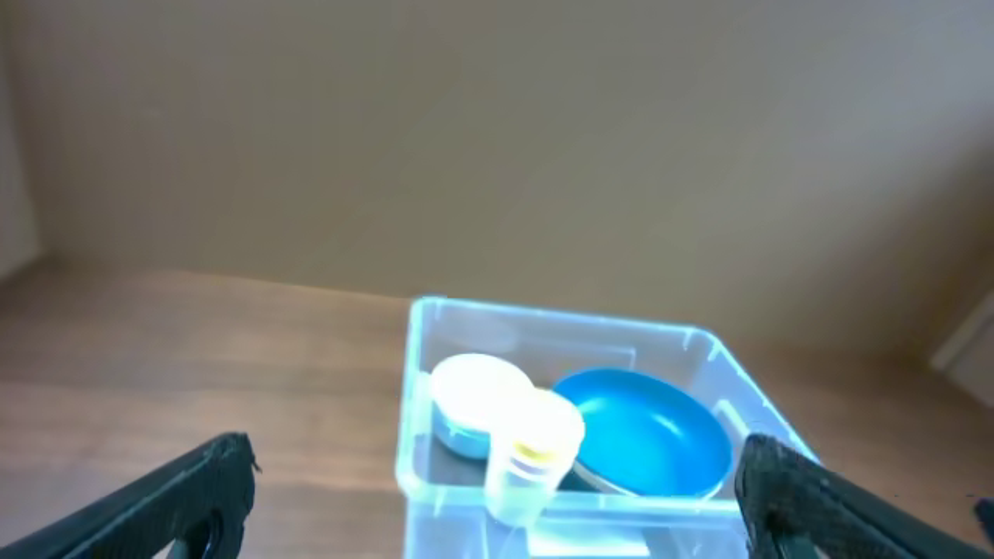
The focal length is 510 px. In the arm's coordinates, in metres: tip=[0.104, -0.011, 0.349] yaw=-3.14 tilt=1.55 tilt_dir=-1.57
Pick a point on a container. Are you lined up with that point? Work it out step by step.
Container: at (417, 388)
Going straight down, the gripper lands: below the picture
Error right in the picture ~ -0.028 m
Error up in the picture ~ 0.291 m
Picture right, in the arm's axes = (cos(yaw), sin(yaw)) = (cos(-3.14), sin(-3.14)) = (-1.000, -0.002)
Picture up, in the arm's axes = (-sin(yaw), cos(yaw)) = (0.002, -1.000)
Move = error right * picture right + error up * picture up = -0.028 * (-1.000, -0.002) + 0.291 * (0.002, -1.000) = (0.029, -0.291) m
Target = tip + move = (0.104, -0.011) + (0.029, -0.291) = (0.133, -0.302) m
Length of the move = sqrt(0.029**2 + (-0.291)**2) = 0.292 m
Lined up (within 0.02 m)? 0.292 >= 0.02, so no
